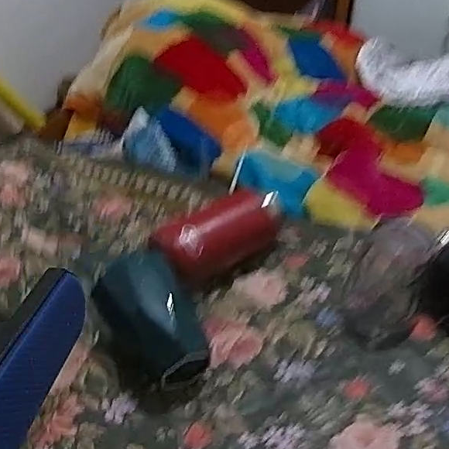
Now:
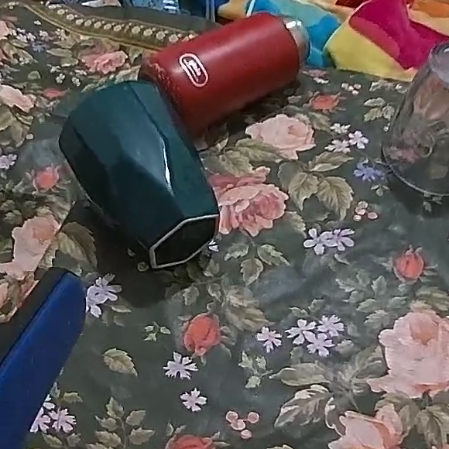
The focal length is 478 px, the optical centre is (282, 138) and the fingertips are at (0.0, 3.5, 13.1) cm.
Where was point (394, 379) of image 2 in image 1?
out of view
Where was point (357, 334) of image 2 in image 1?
[314, 438]
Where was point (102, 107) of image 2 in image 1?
[121, 271]
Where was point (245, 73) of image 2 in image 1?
[232, 242]
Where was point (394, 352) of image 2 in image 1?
out of view
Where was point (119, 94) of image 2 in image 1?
[134, 261]
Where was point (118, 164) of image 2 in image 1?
[135, 313]
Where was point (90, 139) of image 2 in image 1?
[112, 293]
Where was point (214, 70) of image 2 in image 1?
[207, 241]
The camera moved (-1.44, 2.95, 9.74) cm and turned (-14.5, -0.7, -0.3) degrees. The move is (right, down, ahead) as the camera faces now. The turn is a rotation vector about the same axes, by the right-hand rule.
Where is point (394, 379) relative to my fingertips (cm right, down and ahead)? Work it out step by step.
In image 1: out of view, so can't triangulate
Estimated depth ≈ 21.8 cm
Right of the camera ≈ 5.7 cm
Down from the camera ≈ 12.4 cm
Offset = (right, down, depth) − fingertips = (5.7, 12.4, 21.8) − (0.0, 3.5, 13.1) = (5.7, 8.9, 8.7) cm
Would closing now pinch that exact spot? no
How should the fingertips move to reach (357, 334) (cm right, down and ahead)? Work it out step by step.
In image 1: (314, 438)
Lens distortion: too large to triangulate
Estimated depth ≈ 23.6 cm
Right of the camera ≈ 3.9 cm
Down from the camera ≈ 10.4 cm
Offset = (right, down, depth) − fingertips = (3.9, 10.4, 23.6) − (0.0, 3.5, 13.1) = (3.9, 6.9, 10.5) cm
Would closing now pinch that exact spot? no
